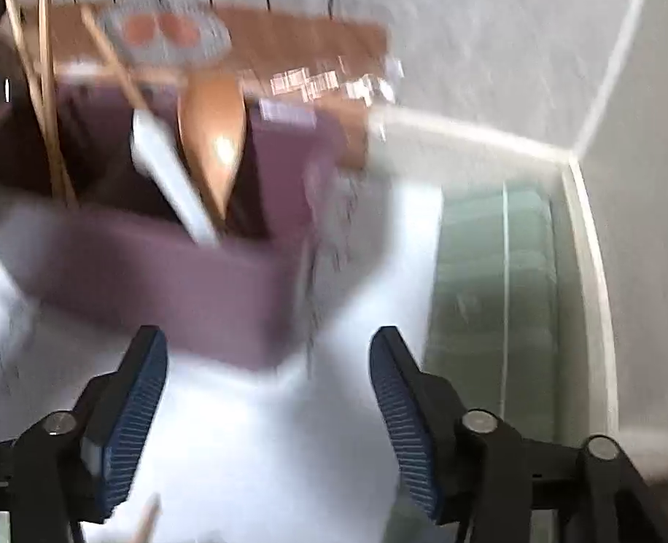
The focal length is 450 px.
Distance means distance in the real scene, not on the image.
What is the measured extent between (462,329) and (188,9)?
0.271m

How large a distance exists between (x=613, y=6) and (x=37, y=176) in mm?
362

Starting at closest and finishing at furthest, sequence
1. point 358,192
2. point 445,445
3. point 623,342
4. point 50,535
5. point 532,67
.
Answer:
point 50,535, point 445,445, point 623,342, point 532,67, point 358,192

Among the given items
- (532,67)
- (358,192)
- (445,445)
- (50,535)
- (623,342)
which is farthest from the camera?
(358,192)

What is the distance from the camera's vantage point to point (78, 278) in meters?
0.184

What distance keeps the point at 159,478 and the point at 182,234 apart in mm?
126

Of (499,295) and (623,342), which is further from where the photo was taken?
(499,295)

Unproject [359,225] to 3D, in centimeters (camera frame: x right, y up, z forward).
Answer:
(1.7, 3.0, 29.8)

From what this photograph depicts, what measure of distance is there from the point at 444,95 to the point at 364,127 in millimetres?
60

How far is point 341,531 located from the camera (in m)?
0.186

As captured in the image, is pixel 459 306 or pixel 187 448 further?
pixel 459 306

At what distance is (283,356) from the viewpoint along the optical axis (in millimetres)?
228

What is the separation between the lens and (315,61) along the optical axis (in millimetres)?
270

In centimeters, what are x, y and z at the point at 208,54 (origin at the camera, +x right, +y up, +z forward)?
(-8.6, 15.3, 28.1)

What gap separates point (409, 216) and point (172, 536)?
0.800ft

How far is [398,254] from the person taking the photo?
28.7 centimetres

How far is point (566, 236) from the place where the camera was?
0.253m

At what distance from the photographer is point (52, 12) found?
0.864 ft

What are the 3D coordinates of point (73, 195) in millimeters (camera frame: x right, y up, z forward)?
(-139, 39, 209)

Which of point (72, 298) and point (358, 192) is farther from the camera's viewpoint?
point (358, 192)

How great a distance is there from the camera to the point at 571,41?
0.220 metres

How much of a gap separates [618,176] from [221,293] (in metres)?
0.224

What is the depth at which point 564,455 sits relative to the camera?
76mm
